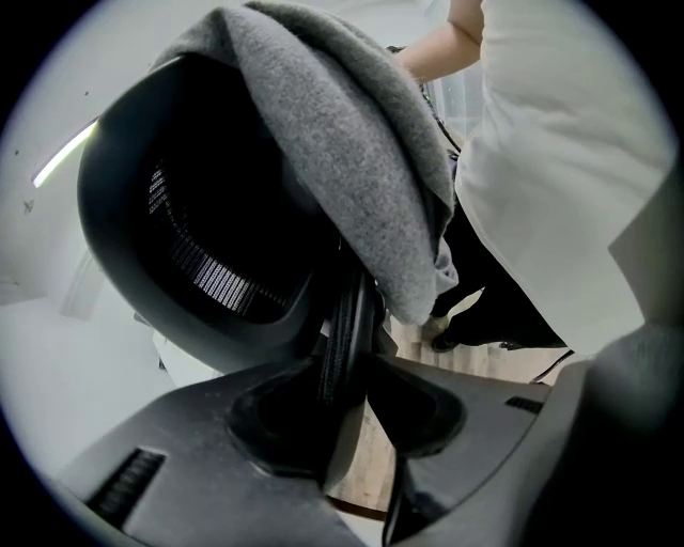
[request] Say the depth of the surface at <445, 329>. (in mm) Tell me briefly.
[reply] The range from the camera to the surface at <445, 329> is 964 millimeters.
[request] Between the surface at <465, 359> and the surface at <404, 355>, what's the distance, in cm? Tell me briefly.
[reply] Taking depth into account, the surface at <465, 359> and the surface at <404, 355> are 41.6 centimeters apart.
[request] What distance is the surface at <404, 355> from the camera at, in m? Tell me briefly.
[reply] Relative to the camera, the surface at <404, 355> sits at a depth of 0.964 meters.
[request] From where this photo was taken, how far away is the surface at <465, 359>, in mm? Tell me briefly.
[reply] In camera coordinates, the surface at <465, 359> has a depth of 828 millimeters.
